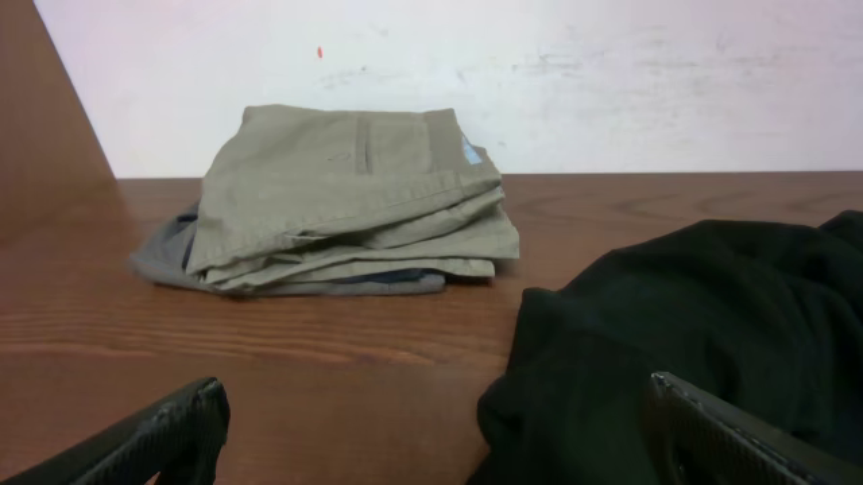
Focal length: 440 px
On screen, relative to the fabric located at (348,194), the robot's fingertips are lower.
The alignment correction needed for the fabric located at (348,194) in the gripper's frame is 7.4 centimetres left and 5.5 centimetres down.
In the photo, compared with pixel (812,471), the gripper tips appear higher.
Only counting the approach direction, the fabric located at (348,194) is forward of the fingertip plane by 28.3 centimetres.
